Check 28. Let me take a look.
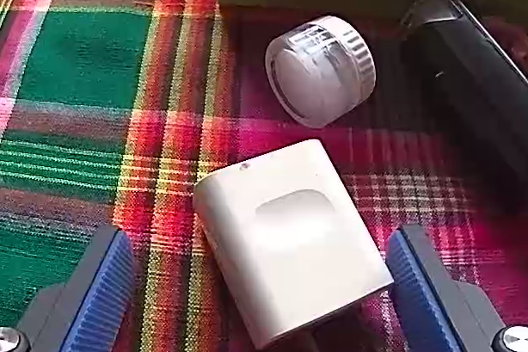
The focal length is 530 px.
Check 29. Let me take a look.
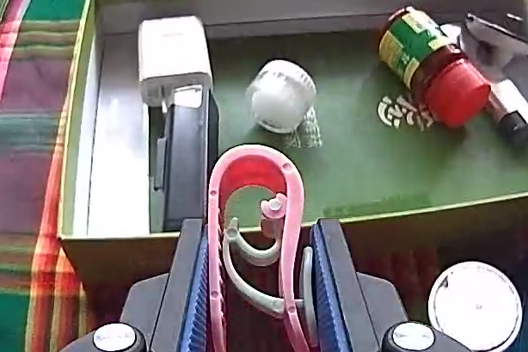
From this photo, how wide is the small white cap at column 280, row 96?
Something like 2.8 cm.
